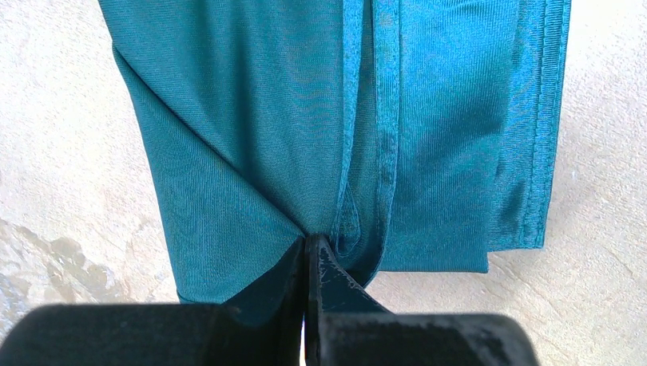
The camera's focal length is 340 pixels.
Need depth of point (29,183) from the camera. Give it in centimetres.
About 16.4 centimetres
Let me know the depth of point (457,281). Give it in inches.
About 6.0 inches
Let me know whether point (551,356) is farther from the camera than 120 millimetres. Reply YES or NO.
YES
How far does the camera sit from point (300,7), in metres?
About 0.113 metres
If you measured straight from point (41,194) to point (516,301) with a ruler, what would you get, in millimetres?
About 228 millimetres
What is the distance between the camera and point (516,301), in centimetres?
About 15.1 centimetres
